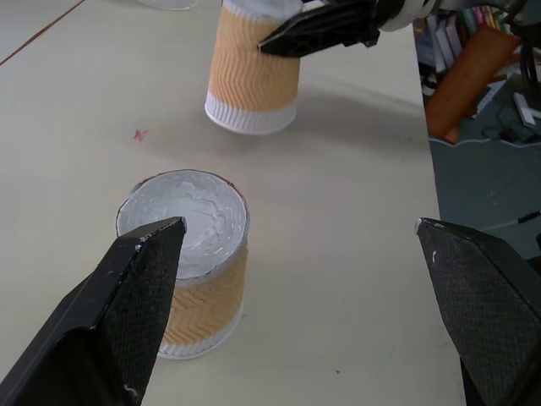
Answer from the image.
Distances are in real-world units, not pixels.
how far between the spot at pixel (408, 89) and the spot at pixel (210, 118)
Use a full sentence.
The actual distance between the spot at pixel (408, 89) and the spot at pixel (210, 118) is close to 24.7 cm.
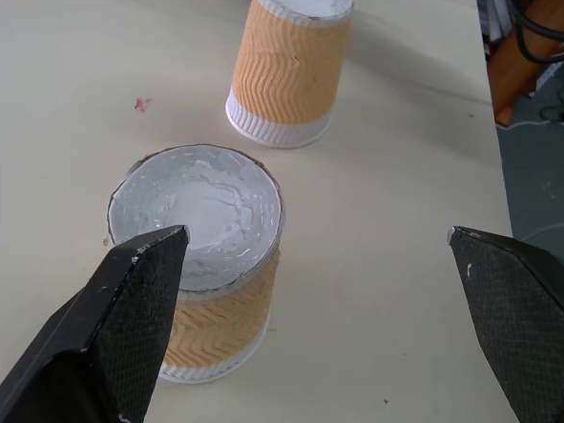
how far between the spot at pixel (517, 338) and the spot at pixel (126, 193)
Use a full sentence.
The actual distance between the spot at pixel (517, 338) and the spot at pixel (126, 193) is close to 11.0 cm.
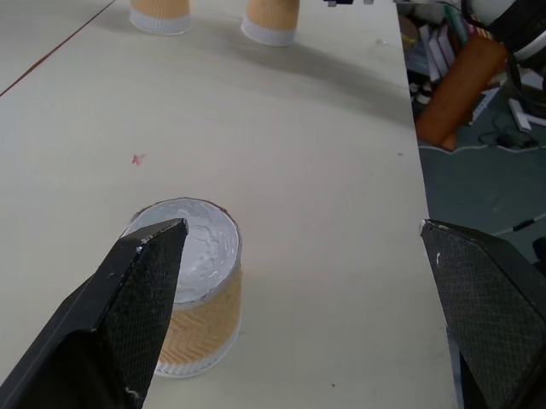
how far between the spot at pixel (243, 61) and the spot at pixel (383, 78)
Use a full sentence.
The actual distance between the spot at pixel (243, 61) and the spot at pixel (383, 78) is close to 18.4 cm.
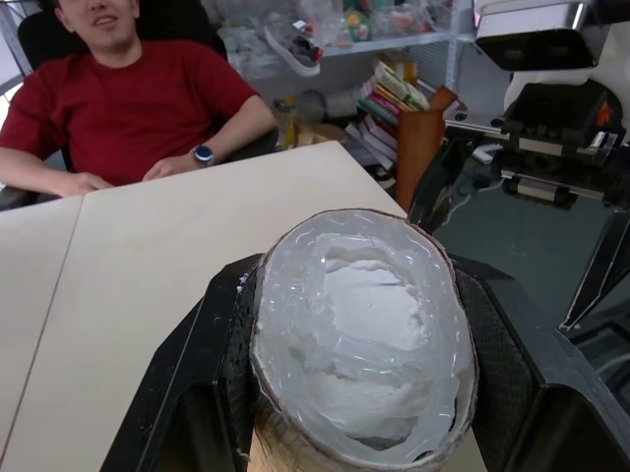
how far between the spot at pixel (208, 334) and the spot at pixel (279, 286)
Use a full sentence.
The actual distance between the spot at pixel (208, 334) and the spot at pixel (279, 286) is close to 1.8 cm.
